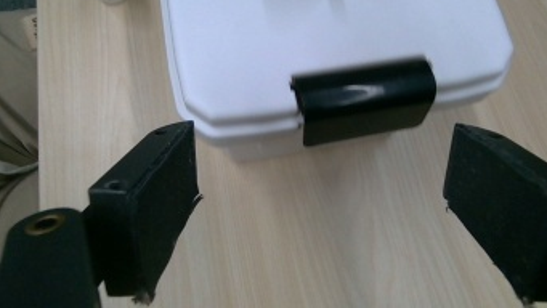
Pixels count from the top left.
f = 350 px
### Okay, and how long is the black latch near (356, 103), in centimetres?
about 6.8 cm

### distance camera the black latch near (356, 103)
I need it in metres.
about 0.165 m

